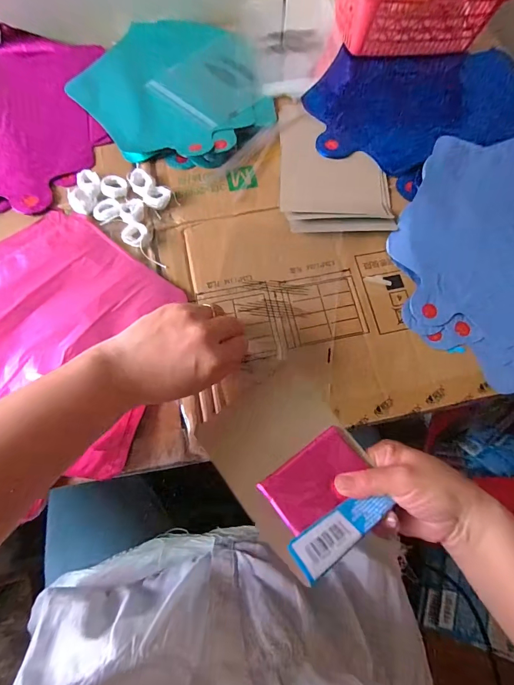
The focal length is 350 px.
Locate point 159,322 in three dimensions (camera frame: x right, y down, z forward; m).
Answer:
(-0.074, -0.015, 0.267)

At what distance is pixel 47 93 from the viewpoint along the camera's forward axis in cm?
45.6

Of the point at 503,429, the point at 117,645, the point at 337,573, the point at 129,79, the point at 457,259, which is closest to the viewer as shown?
the point at 117,645

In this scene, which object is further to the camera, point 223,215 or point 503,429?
point 503,429

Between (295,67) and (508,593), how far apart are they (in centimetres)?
60.3

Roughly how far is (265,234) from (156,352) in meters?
0.19

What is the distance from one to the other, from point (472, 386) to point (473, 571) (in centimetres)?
15.5

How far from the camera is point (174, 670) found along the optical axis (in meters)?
0.25

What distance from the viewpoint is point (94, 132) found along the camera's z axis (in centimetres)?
43.4

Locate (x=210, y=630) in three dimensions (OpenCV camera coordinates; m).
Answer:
(-0.039, 0.246, 0.301)

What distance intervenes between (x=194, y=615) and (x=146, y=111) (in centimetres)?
55.3

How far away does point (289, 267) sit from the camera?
37.1 centimetres

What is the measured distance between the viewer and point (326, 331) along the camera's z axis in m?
0.35

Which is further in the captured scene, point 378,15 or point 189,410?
point 378,15

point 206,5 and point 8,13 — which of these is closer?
point 8,13

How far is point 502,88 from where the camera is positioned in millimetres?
442

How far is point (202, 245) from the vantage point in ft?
1.24

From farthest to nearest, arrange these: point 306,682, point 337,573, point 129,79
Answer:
point 129,79 → point 337,573 → point 306,682

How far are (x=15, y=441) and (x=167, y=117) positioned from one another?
407 mm

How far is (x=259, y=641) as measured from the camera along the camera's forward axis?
11.61 inches

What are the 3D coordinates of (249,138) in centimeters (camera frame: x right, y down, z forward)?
(-0.9, -24.3, 42.2)

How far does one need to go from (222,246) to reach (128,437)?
8.35 inches

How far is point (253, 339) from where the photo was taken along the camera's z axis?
0.35m
